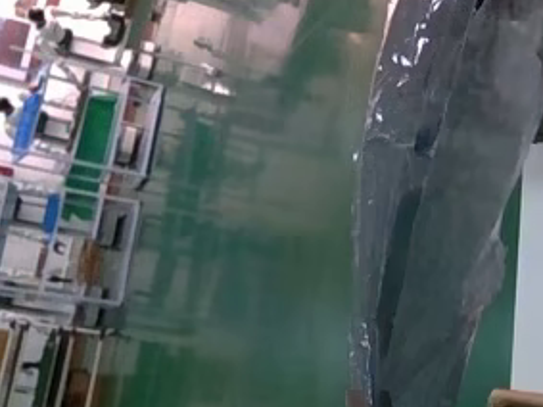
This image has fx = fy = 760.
Could you estimate how far the point at (x=114, y=98) is from the camera?
6.39 metres

Depth of the point at (x=50, y=83) from the viewer?
6.47 metres

Is the point at (x=23, y=102) less than 2.6 metres away from where the picture was taken? Yes or no?
No

For this image, determine the depth of the point at (x=81, y=85).
6.27 metres

how far the point at (x=14, y=329) from the point at (x=81, y=85)
1.99 metres

The point at (x=12, y=189) — depth?
6.20 metres

